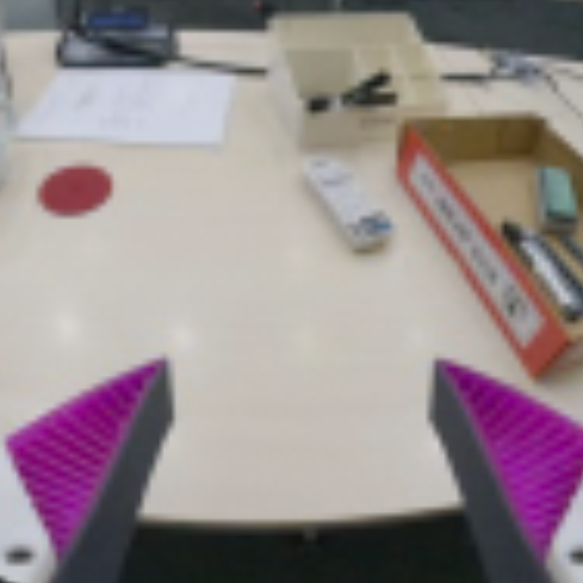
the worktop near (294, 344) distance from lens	48.4 cm
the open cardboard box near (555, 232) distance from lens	59.5 cm
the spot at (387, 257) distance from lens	56.6 cm
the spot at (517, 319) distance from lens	48.1 cm
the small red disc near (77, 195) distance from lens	58.7 cm
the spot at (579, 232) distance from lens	60.6 cm
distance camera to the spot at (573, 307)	50.5 cm
